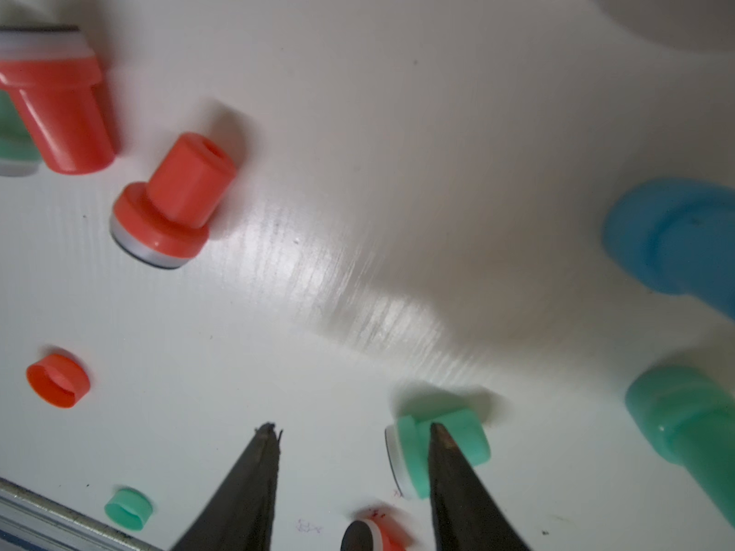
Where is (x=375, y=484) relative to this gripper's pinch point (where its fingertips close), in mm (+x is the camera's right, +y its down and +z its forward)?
(7, 48, 60)

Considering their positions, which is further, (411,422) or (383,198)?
(411,422)

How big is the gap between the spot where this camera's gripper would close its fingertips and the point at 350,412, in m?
0.043

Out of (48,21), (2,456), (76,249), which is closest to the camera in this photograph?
(48,21)

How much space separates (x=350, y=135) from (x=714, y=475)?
137 millimetres

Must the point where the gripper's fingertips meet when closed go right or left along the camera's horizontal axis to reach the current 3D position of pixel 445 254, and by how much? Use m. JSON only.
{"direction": "right", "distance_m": 0.030}

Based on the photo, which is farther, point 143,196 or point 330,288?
point 330,288

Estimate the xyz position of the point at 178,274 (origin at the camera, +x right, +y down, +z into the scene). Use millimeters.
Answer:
(-74, 0, 116)

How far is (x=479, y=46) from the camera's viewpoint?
80mm

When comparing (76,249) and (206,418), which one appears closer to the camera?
(76,249)

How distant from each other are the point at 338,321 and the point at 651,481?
146 millimetres

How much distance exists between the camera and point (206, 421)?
150mm

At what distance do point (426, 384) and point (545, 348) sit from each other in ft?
0.148

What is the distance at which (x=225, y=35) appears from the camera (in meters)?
0.082

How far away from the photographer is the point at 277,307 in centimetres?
11.9

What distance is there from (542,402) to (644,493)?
6.7 cm

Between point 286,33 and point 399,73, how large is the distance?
3.2 cm

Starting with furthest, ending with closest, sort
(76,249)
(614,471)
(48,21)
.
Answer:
(614,471) > (76,249) > (48,21)

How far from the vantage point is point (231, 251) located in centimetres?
11.0

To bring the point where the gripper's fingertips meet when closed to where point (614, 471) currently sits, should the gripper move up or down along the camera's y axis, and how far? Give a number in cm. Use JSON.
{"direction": "down", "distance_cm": 2.8}

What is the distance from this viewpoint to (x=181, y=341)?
130mm

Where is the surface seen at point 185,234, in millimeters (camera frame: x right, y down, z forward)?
(-55, -12, 90)

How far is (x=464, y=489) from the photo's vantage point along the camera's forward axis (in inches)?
2.85

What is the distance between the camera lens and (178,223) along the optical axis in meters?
0.089

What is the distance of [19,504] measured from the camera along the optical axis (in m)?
0.208

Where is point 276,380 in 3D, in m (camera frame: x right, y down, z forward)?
(-0.040, 0.043, 0.134)
